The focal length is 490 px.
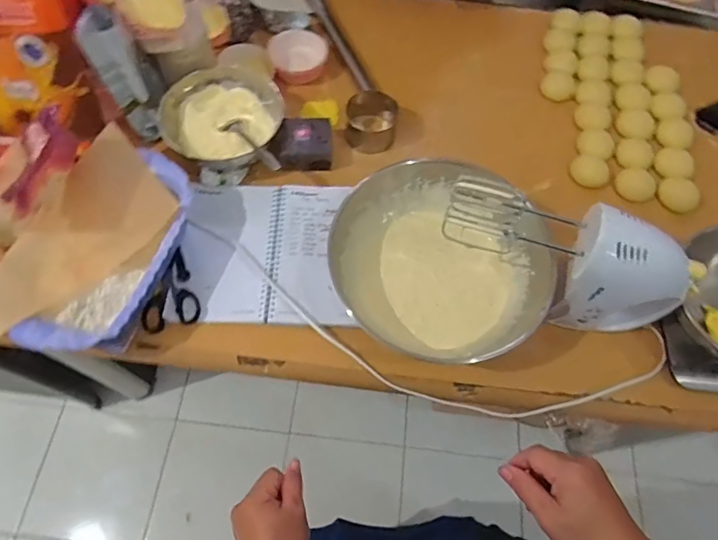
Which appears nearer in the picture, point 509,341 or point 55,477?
point 509,341

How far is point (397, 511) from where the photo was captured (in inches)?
48.87

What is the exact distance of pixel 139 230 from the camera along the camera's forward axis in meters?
0.623

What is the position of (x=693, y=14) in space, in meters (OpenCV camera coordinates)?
(0.631, -0.481, 0.921)

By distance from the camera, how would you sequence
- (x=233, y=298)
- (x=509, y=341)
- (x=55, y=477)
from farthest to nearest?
(x=55, y=477) → (x=233, y=298) → (x=509, y=341)

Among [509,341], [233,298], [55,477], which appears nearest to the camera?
[509,341]

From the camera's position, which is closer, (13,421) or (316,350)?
(316,350)

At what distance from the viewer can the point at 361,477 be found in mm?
1267

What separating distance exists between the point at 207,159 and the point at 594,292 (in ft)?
1.738

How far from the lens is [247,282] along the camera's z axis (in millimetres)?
648

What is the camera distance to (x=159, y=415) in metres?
1.457

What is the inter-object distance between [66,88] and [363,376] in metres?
0.528

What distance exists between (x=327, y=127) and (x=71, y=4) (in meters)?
0.439

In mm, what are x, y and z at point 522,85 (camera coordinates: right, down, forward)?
(276, -311, 823)

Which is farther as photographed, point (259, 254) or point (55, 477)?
point (55, 477)

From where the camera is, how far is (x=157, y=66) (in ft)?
2.465

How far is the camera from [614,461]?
1.293 m

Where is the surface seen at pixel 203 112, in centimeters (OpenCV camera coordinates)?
(-23.1, -23.4, 72.7)

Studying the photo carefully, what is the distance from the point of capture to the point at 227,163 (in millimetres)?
687

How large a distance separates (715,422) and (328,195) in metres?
0.576

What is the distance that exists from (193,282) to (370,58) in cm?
53.7

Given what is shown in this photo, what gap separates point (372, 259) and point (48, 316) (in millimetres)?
390

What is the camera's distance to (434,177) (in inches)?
25.77
